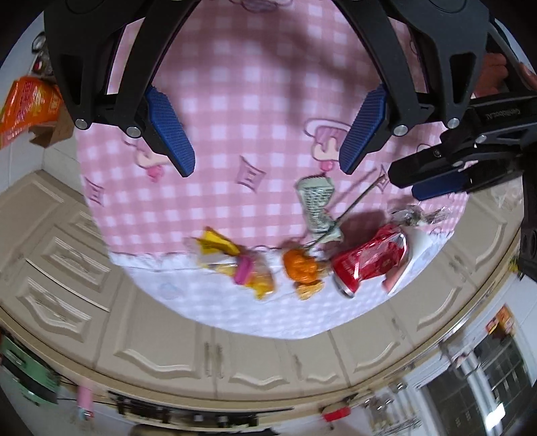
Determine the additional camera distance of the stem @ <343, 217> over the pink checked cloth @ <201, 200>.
3.2 cm
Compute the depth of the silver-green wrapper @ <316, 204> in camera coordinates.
18.5 cm
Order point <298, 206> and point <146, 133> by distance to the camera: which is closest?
point <146, 133>
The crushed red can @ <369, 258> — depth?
22.0 cm
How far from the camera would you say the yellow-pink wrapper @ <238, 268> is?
19.7 cm
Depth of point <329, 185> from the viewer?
18.0 cm
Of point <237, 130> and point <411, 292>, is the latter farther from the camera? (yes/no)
yes
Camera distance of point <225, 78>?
12.4 cm
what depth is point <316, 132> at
16.1 cm
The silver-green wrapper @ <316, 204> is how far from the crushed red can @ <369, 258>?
10.0 cm
